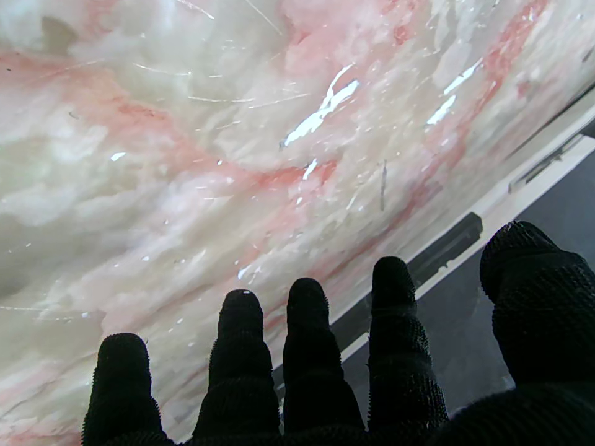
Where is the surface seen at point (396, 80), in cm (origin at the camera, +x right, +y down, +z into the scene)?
(6.6, -9.4, 21.9)

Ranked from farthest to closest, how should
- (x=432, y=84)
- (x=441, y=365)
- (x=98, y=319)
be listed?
1. (x=441, y=365)
2. (x=432, y=84)
3. (x=98, y=319)

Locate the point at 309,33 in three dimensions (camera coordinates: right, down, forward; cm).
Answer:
(0.6, -8.5, 15.2)

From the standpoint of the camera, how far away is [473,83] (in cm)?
29.4

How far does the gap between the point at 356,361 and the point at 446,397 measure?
0.433ft

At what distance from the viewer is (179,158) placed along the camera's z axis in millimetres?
158

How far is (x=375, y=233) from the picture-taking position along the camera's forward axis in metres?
0.43

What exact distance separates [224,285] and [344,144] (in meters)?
0.14

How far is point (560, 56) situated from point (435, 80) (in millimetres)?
289

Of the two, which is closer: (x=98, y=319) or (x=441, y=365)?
(x=98, y=319)

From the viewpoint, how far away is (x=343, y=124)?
0.22 meters

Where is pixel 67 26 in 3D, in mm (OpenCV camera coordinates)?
(-65, -56, 101)

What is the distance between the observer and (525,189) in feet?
1.91

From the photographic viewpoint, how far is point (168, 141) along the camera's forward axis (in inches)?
5.83

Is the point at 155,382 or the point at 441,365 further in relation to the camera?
the point at 441,365

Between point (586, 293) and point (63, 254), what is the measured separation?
18.5cm

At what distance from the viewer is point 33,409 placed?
0.23m

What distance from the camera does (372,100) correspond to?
0.22 meters

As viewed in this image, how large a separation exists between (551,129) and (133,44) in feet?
2.49

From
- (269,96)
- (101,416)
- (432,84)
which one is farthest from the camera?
(432,84)

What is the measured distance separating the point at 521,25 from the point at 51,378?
17.21 inches

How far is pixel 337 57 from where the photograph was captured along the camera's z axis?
0.17 m

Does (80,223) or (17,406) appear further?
(17,406)
